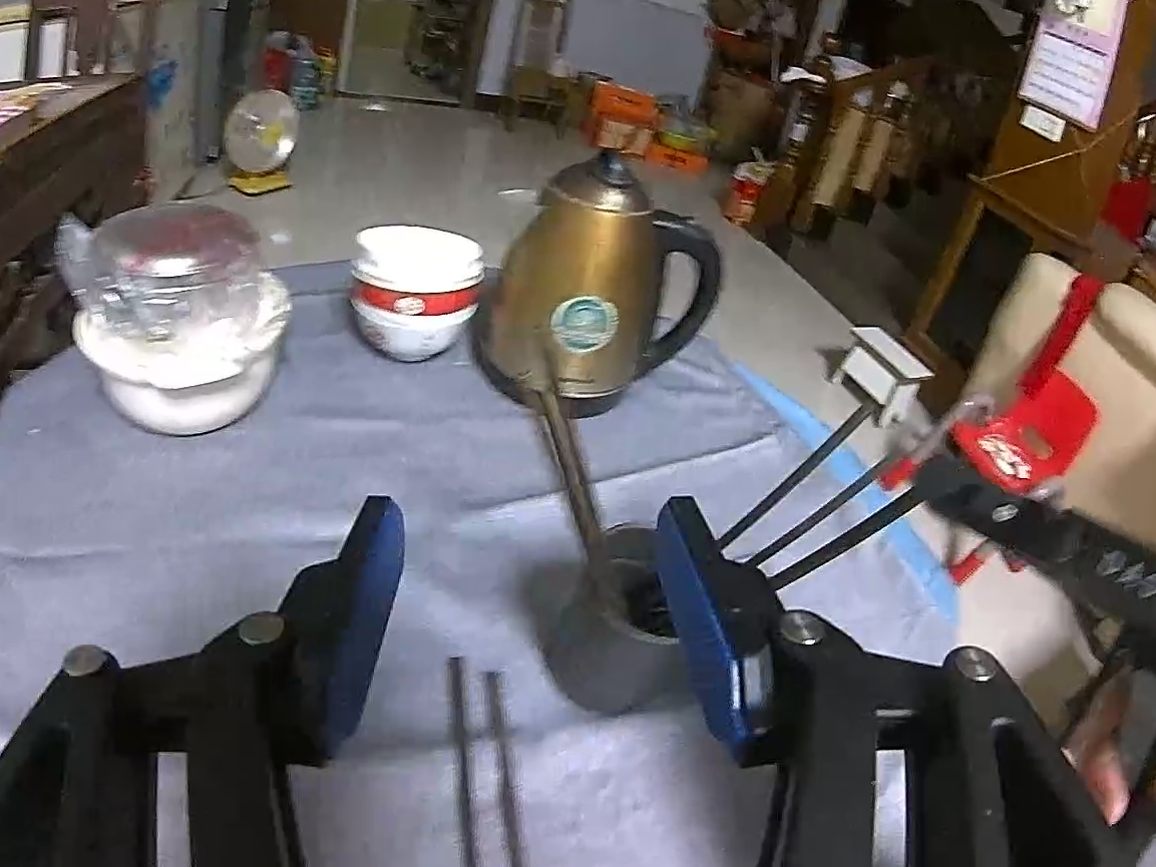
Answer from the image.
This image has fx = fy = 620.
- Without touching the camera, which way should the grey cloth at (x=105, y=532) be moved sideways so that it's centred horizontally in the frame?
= right
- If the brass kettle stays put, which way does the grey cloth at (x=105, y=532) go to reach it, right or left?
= right
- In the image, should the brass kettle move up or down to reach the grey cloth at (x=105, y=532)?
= down
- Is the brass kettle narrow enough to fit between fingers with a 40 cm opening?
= Yes.
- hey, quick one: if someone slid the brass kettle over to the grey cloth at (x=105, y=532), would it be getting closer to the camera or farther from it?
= closer
